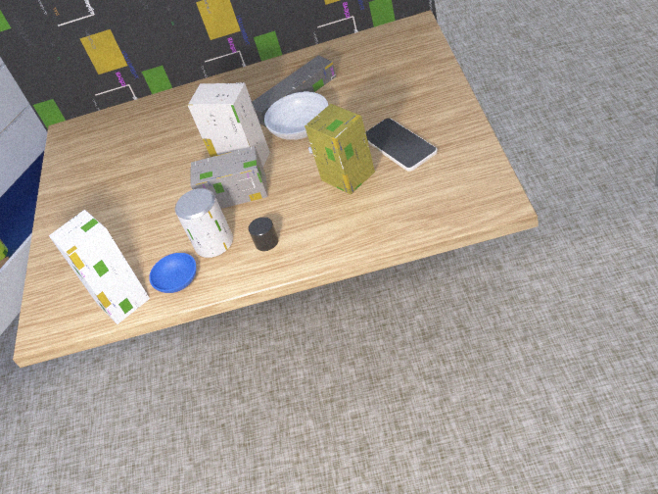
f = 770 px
How far is the phone near (x=399, y=144) from where the picture was taken, in metres? -> Its depth is about 1.47 meters.
Distance from the phone near (x=399, y=144) to the spot at pixel (x=94, y=240), in metres? -> Estimated: 0.60 meters.
The cylinder near (x=263, y=233) is it farther from camera than the box near (x=296, y=83)? -> No
Am I right that the spot at pixel (x=94, y=240) is closer to the camera than the spot at pixel (x=62, y=198), or not? -> Yes
depth from camera for the spot at pixel (x=464, y=164)
In metres, please. -> 1.41 meters.
how far between the cylinder near (x=263, y=233) and the box near (x=296, y=83)
In metres, please. -> Roughly 0.43 meters in a straight line.
Which one is less deep in the scene, the spot at pixel (x=11, y=50) or the spot at pixel (x=190, y=224)? -> The spot at pixel (x=190, y=224) is the nearer one.
At what distance from the camera does the spot at pixel (x=98, y=226) appear, in metres? -> About 1.23 meters.
